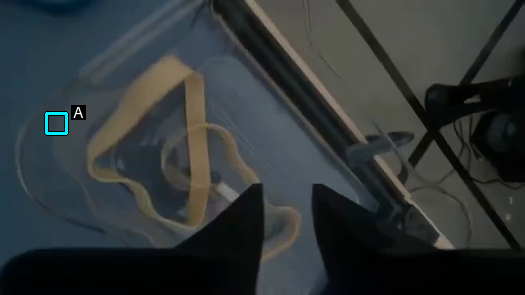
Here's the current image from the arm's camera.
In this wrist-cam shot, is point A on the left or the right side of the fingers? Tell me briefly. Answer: My answer: left.
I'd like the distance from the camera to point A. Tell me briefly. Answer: Roughly 192 millimetres.
